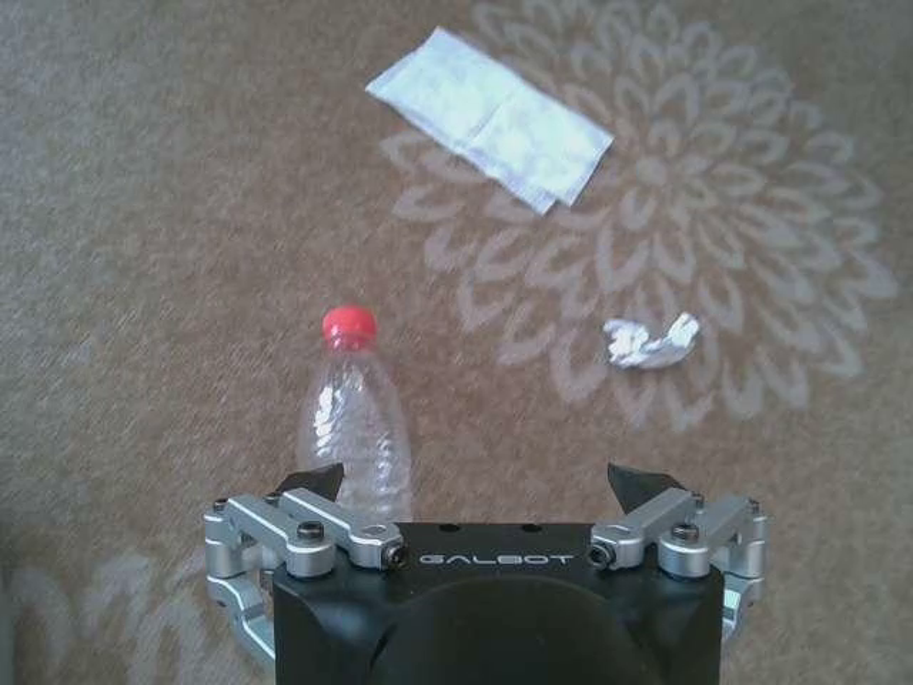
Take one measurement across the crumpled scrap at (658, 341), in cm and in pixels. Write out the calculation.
Real span: about 6.3 cm
Edges: (608, 346), (696, 338)
Span in the image = sqrt((696 - 608)^2 + (346 - 338)^2) = 88 px
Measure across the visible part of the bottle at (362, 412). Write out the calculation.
Real span: about 5.7 cm
Edges: (304, 412), (403, 412)
Span in the image = 403 - 304 = 99 px
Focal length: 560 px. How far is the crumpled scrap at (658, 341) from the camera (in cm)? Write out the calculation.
Distance from the camera = focal length * real span / span in the image = 560 * 6.3 / 88 = 40.1 cm
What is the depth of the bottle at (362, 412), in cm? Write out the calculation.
Distance from the camera = focal length * real span / span in the image = 560 * 5.7 / 99 = 32.2 cm
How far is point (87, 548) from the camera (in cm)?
31.2
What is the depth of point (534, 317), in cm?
41.0
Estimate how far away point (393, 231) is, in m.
0.418
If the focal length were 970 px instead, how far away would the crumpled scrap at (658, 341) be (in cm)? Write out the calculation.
Distance from the camera = focal length * real span / span in the image = 970 * 6.3 / 88 = 69.4 cm
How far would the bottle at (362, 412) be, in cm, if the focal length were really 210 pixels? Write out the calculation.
Distance from the camera = focal length * real span / span in the image = 210 * 5.7 / 99 = 12.1 cm
